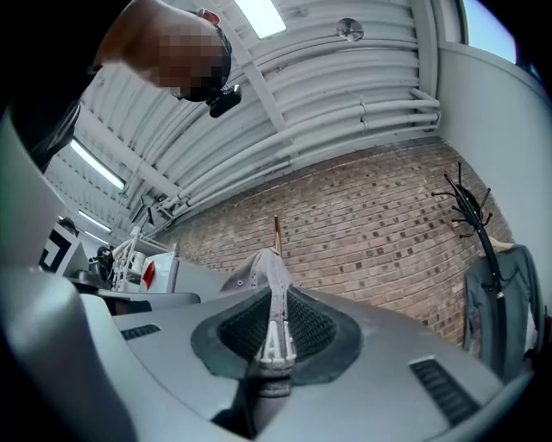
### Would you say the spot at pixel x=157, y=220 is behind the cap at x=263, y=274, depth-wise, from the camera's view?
yes

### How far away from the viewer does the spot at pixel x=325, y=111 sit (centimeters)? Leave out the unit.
112.5

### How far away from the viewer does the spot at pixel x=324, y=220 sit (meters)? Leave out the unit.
0.975

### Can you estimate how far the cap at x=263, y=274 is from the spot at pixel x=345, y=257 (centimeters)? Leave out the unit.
82.7

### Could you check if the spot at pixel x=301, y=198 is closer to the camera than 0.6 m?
no

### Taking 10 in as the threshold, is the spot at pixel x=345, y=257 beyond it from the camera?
yes

